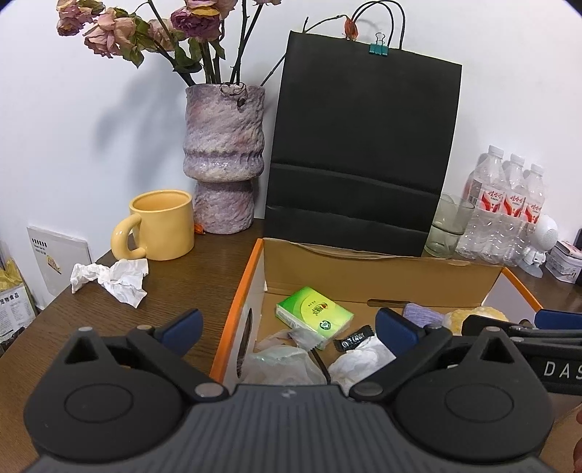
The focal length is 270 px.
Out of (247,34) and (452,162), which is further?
(452,162)

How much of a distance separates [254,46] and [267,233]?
13.45 inches

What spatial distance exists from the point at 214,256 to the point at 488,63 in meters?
0.616

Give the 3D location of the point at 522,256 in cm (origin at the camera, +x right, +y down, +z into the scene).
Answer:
(53.4, 2.8, 45.5)

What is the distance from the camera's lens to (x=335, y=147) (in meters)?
0.358

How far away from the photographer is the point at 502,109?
363 millimetres

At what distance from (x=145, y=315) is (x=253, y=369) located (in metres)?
0.168

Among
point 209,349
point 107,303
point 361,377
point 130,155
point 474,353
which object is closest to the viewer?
point 474,353

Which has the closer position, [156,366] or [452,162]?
[156,366]

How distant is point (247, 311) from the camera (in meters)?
0.213

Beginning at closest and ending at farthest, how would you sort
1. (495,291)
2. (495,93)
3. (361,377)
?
(361,377)
(495,291)
(495,93)

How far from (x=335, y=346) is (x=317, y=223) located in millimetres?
204

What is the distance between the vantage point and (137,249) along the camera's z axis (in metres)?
0.338

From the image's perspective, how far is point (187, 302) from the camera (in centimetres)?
29.3

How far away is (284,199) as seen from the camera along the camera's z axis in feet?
1.303

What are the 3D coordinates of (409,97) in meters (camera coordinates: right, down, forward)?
(0.165, -0.202, 0.310)

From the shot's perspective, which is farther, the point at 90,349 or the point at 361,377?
the point at 361,377

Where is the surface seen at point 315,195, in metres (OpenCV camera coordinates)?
(0.037, -0.071, 0.390)

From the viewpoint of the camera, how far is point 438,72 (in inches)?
11.01

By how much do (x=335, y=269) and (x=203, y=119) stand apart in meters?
0.275

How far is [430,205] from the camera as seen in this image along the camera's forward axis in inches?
14.35

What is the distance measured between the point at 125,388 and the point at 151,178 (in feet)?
1.927

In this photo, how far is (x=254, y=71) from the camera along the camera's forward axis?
1.360 feet
